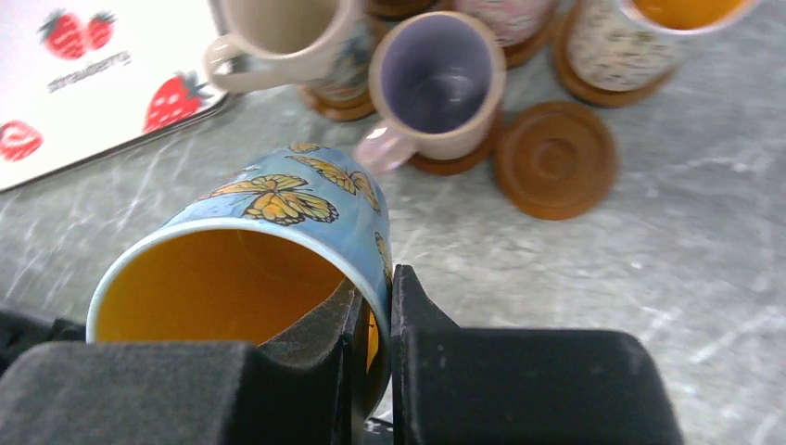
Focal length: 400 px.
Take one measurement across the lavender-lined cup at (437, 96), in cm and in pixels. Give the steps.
Physical size ≈ 8.8 cm
Edges: (369, 84), (497, 107)
Apparent size = √((497 - 369)² + (107 - 84)²) = 130 px
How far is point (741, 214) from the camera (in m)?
0.353
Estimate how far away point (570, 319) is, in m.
0.377
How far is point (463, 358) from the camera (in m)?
0.034
